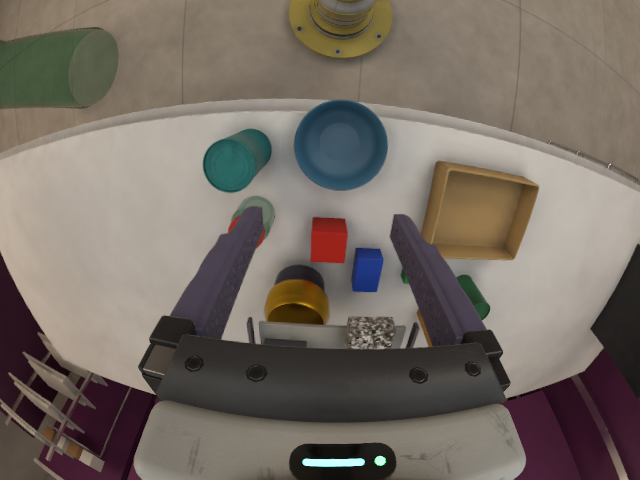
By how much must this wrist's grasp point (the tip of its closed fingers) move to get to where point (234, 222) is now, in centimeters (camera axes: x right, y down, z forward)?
(-13.5, -1.5, 23.1)

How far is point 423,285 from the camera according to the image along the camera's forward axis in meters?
0.110

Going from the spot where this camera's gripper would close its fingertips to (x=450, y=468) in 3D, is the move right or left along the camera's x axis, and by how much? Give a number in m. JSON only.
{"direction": "right", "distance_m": 0.019}

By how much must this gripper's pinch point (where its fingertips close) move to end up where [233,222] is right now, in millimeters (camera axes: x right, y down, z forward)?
(-137, -15, 231)

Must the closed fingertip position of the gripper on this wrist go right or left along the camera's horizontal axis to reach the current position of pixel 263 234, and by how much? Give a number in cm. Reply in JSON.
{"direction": "left", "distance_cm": 9.2}

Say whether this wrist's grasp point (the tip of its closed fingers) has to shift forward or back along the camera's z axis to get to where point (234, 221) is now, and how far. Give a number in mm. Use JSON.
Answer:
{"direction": "forward", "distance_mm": 231}

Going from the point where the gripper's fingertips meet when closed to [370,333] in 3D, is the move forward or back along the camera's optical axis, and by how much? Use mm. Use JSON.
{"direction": "forward", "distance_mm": 176}

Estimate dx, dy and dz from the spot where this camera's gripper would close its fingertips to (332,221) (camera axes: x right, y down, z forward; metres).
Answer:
(0.017, -0.021, 0.309)

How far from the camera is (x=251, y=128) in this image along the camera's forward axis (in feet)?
1.358

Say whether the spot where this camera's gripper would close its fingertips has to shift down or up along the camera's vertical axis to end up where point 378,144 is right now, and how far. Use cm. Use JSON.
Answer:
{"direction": "up", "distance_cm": 13.8}

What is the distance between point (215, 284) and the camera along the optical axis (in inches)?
3.77

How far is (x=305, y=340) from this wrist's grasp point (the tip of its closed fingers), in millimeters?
272

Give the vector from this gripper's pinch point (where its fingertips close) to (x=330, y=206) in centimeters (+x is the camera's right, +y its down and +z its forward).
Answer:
(1.4, -4.9, 31.4)

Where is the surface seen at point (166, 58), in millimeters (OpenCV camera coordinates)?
(-712, -841, 915)

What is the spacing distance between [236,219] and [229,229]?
0.071 feet

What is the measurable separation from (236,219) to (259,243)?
0.052m

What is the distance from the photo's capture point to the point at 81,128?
431mm

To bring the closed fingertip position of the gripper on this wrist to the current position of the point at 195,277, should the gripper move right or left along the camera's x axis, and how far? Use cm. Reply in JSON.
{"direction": "left", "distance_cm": 5.4}

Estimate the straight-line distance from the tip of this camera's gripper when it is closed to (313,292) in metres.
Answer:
0.292

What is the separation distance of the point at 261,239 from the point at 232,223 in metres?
0.052
